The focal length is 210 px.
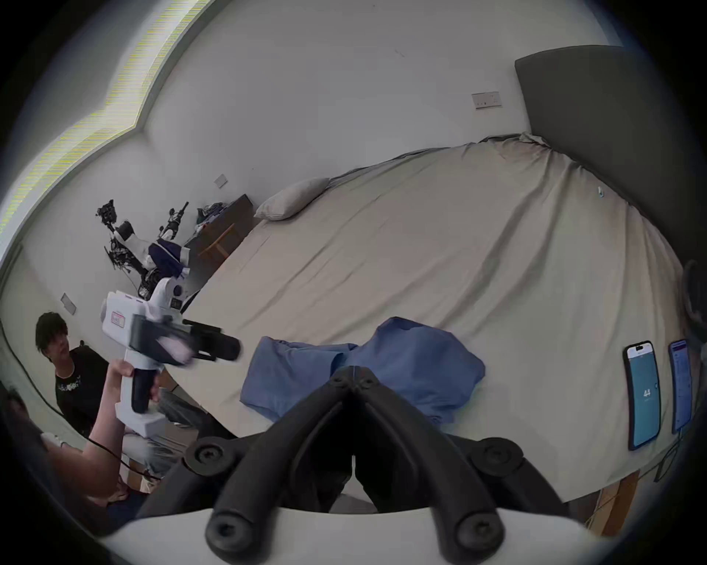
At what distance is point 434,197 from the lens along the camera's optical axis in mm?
612

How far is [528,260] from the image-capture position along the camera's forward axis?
306 millimetres

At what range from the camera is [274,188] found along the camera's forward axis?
1.583m

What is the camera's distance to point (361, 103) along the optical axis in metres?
0.965

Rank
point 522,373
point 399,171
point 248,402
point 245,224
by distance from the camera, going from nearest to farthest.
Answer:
point 522,373 → point 248,402 → point 399,171 → point 245,224

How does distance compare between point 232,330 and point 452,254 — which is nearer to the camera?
point 452,254

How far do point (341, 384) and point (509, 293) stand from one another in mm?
333

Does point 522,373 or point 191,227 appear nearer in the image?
point 522,373

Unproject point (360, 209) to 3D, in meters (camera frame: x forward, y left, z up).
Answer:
(0.781, -0.028, 0.287)

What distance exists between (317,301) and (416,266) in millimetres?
242

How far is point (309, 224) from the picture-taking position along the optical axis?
2.981 feet

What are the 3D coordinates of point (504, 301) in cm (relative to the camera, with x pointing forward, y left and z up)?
(28.3, -24.5, -2.9)

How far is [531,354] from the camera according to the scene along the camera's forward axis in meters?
0.209

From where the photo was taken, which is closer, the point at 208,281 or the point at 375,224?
the point at 375,224

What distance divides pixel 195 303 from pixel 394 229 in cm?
110.7

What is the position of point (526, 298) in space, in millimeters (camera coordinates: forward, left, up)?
(266, -282, -25)

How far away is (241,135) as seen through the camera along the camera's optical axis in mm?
1239

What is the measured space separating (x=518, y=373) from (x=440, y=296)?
0.614 feet

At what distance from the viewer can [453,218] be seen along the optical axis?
19.41 inches

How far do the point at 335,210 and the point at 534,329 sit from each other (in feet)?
2.765

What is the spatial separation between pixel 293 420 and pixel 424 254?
1.434 ft

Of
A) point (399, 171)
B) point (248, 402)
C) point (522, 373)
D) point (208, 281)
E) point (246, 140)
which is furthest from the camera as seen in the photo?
point (246, 140)

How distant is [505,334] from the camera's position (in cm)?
24.8
